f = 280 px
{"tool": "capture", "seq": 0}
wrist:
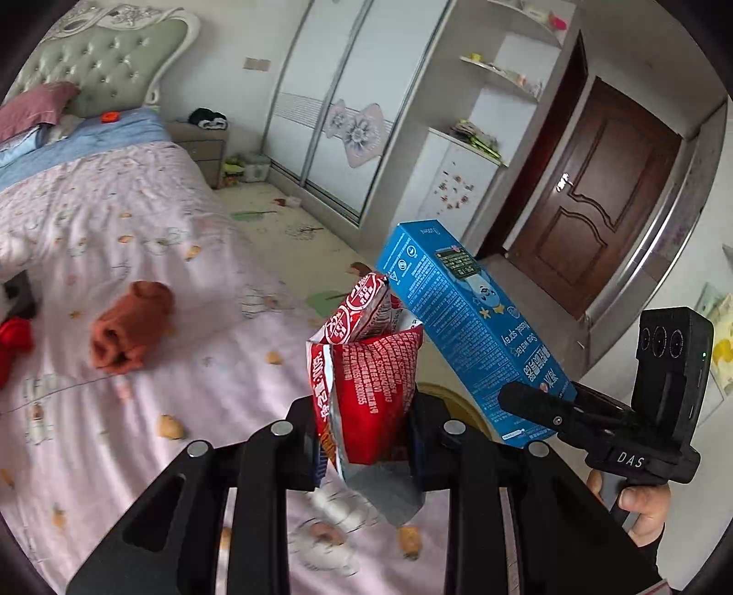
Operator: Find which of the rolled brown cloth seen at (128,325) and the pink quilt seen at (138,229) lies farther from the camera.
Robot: The pink quilt
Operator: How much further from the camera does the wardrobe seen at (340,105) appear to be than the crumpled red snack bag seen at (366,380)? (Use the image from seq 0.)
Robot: 47.7 inches
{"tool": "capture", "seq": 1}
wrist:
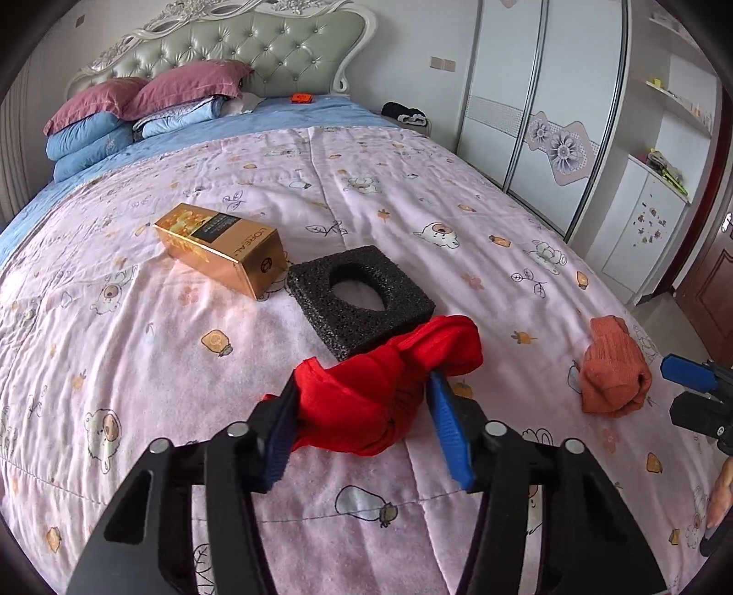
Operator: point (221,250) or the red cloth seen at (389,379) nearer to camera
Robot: The red cloth seen at (389,379)
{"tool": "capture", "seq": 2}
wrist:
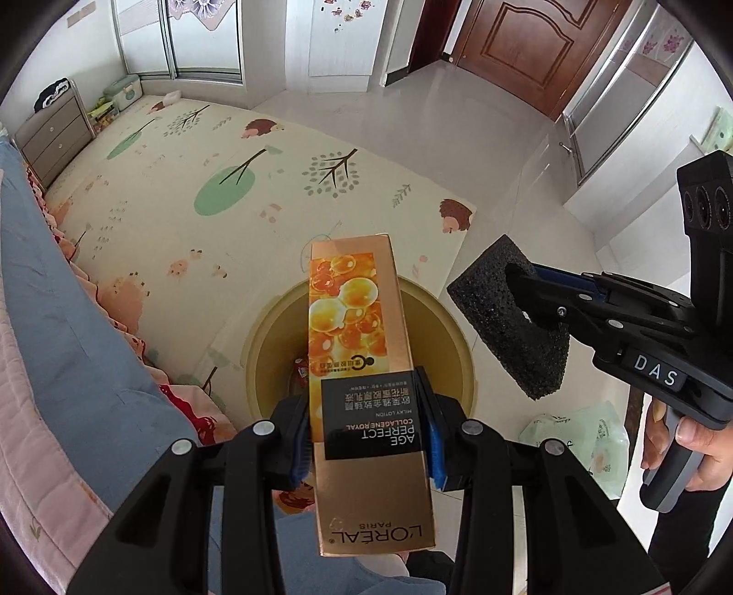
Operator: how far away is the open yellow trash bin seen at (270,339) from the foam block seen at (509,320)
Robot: 11.7 inches
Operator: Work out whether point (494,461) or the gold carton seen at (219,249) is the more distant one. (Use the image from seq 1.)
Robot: The gold carton seen at (219,249)
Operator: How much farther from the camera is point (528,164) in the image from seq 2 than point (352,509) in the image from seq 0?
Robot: 36.0 inches
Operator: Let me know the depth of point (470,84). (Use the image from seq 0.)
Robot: 43.4 inches
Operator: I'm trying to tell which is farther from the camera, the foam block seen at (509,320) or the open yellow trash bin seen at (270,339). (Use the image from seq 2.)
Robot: The open yellow trash bin
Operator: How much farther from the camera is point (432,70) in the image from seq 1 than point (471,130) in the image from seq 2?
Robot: 13.6 inches
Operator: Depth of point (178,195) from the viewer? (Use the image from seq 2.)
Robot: 26.4 inches
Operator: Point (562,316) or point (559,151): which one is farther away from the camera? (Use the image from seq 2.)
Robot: Point (559,151)
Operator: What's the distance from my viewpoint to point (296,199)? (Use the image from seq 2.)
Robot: 28.5 inches
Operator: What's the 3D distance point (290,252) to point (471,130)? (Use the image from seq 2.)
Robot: 40.3 inches
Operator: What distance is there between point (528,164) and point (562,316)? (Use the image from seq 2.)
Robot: 52.7 inches
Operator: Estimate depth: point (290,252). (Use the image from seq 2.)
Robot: 26.0 inches
